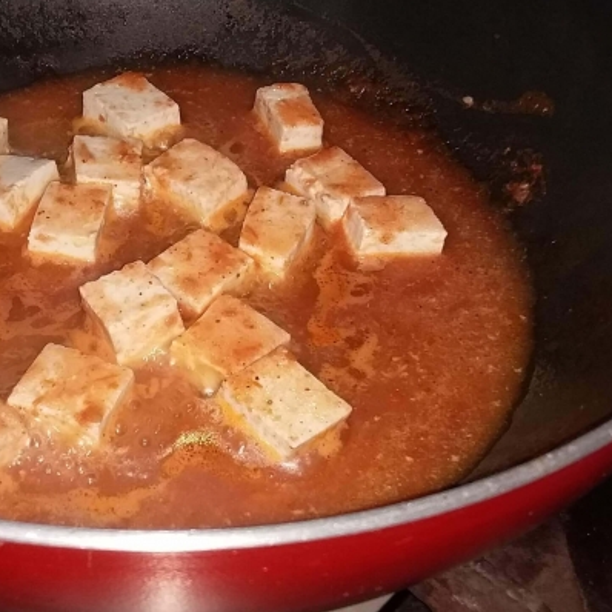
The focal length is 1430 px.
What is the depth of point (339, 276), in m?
0.43
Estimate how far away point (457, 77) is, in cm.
45.9
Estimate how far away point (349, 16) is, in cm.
47.5
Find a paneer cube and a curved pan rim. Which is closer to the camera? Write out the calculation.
Paneer cube: pixel (71, 394), depth ≈ 37.6 cm
Curved pan rim: pixel (111, 532), depth ≈ 26.4 cm
Compare the depths: 26.4 < 37.6
Closer to the camera: curved pan rim
